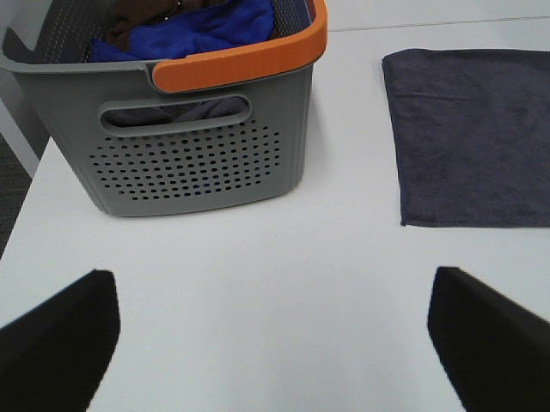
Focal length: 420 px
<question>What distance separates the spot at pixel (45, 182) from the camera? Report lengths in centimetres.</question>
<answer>Somewhere near 49.4 cm.</answer>
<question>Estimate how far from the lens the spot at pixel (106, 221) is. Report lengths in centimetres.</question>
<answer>Somewhere near 45.3 cm.</answer>
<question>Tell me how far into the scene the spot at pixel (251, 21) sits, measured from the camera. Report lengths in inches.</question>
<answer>Estimated at 22.5 in.</answer>
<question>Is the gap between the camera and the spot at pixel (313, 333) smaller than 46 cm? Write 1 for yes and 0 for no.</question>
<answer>1</answer>
